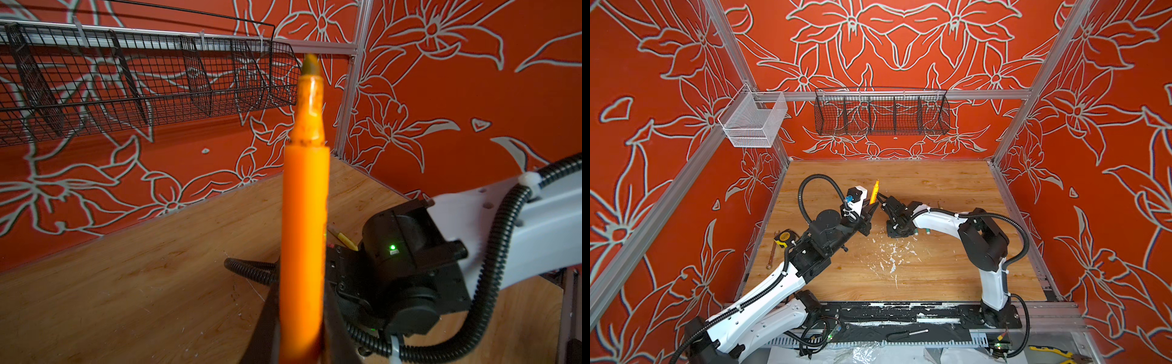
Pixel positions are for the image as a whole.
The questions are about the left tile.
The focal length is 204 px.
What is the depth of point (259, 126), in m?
0.662
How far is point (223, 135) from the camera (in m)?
0.599
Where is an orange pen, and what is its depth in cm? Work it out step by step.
Location: (304, 220)
Endpoints: (281, 216), (327, 218)
Span in pixels = √((327 − 281)² + (218 − 216)²) = 46 px
Actual span ≈ 1.4 cm
Depth = focal length × actual span / span in pixels = 204 × 1.4 / 46 = 6.2 cm
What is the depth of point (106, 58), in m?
0.383
